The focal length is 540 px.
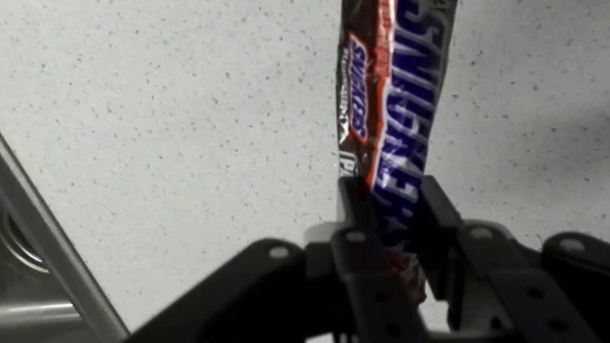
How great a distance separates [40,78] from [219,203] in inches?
5.86

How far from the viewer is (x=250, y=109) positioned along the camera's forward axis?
32.9 cm

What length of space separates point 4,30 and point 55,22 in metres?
0.04

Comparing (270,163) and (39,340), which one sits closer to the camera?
(270,163)

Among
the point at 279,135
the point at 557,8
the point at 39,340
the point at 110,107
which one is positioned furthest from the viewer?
the point at 39,340

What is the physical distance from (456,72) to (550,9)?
52 mm

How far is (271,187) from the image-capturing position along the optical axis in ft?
1.17

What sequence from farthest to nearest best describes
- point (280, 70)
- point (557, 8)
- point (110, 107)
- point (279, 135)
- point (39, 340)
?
1. point (39, 340)
2. point (110, 107)
3. point (279, 135)
4. point (280, 70)
5. point (557, 8)

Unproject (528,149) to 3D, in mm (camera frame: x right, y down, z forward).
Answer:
(120, -12, 295)

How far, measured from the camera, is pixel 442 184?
12.58 inches

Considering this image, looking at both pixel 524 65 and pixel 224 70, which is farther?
pixel 224 70

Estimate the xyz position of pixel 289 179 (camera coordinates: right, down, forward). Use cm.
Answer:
(-1.0, 0.5, 34.9)

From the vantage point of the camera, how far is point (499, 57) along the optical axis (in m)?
0.27

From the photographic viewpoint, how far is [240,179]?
0.36 meters

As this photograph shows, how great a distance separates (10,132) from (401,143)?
1.158 ft

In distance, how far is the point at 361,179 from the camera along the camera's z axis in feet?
0.51

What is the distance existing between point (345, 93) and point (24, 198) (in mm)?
366

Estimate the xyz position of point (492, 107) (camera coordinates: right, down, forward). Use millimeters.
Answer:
(99, -34, 287)

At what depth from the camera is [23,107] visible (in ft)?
1.25

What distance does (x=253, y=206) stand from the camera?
369 millimetres

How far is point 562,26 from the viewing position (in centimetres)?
25.8

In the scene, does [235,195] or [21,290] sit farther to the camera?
[21,290]

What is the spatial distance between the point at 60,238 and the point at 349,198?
37.0 centimetres
